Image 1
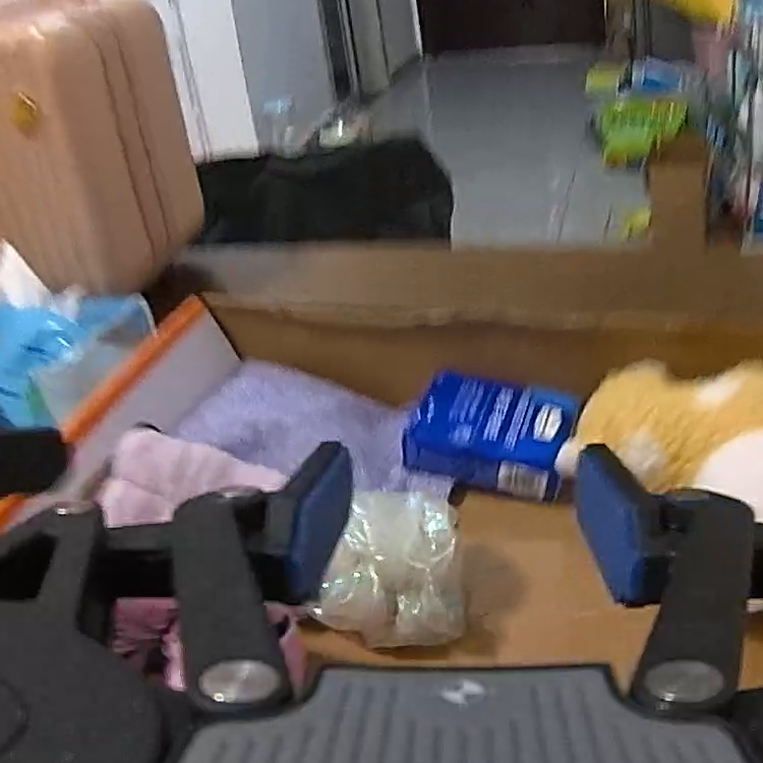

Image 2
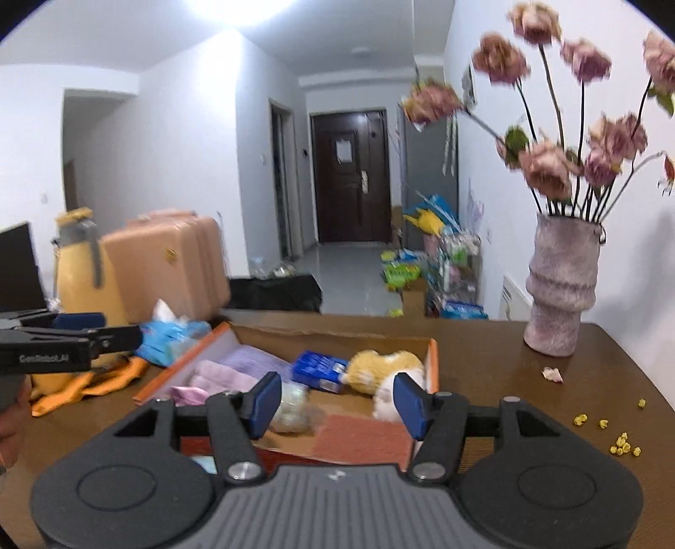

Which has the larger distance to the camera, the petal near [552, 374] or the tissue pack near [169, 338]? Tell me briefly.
The tissue pack, it's more distant.

